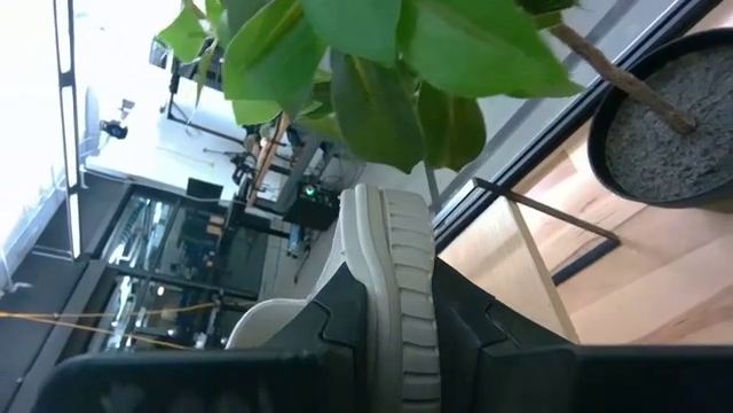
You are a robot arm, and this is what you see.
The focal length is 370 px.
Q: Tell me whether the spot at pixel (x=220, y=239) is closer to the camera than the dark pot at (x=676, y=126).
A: no
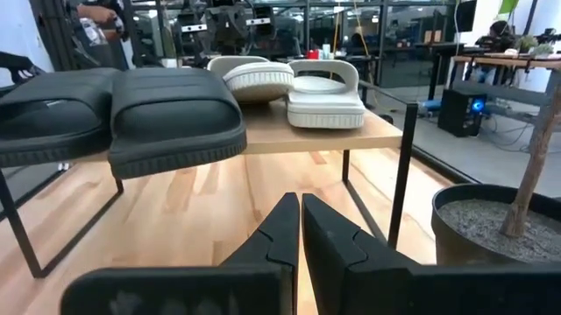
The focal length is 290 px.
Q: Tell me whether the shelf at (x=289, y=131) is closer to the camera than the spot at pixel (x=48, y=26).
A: yes
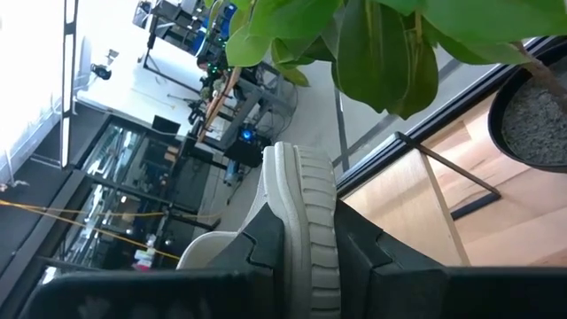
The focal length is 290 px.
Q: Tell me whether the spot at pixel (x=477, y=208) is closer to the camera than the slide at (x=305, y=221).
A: no
